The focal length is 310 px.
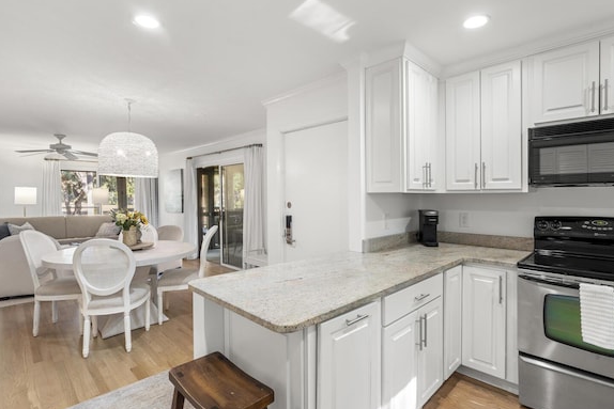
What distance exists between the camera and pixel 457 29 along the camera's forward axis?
195 cm

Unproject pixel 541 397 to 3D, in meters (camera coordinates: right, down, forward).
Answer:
(1.41, 1.16, 1.85)

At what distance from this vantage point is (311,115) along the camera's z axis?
289cm

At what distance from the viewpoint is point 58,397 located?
2.22 meters

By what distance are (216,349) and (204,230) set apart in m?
5.43

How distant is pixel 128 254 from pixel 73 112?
238 cm

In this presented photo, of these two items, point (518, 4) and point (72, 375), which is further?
point (72, 375)

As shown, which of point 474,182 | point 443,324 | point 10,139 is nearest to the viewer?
point 443,324

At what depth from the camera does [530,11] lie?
1.74 meters

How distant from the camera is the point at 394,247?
2.64 metres

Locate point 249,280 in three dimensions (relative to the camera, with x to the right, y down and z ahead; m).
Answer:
(-0.30, 0.41, 1.72)

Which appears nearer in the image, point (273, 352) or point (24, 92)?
point (273, 352)

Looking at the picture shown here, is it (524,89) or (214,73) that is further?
(214,73)

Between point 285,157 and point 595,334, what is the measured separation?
8.60ft

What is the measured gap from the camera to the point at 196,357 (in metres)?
1.62

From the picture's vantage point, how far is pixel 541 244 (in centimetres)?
227

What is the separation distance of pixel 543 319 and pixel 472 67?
1866 millimetres

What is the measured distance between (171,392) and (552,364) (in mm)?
2470

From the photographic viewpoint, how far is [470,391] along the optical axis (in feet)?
6.97

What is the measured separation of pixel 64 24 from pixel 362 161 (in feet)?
6.82

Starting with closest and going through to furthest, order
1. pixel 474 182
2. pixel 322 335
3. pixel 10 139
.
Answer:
pixel 322 335 < pixel 474 182 < pixel 10 139

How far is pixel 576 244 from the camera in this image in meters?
2.13

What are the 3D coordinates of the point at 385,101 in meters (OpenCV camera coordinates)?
(0.58, -0.76, 2.28)
